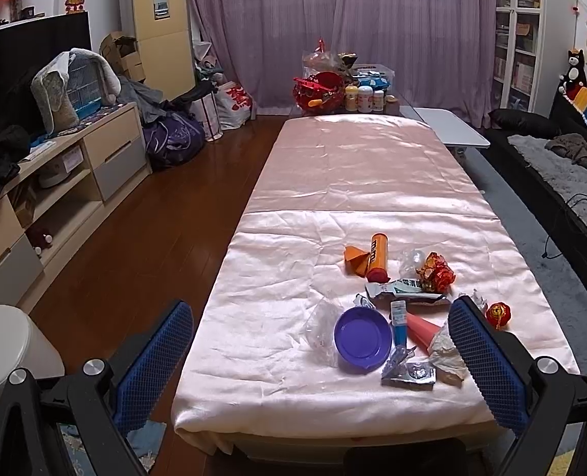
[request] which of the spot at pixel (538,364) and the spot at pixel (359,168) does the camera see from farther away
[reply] The spot at pixel (359,168)
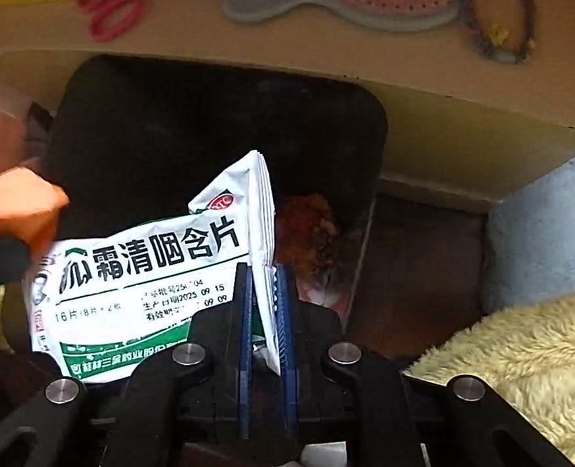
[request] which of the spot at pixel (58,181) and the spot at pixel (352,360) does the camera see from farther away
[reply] The spot at pixel (58,181)
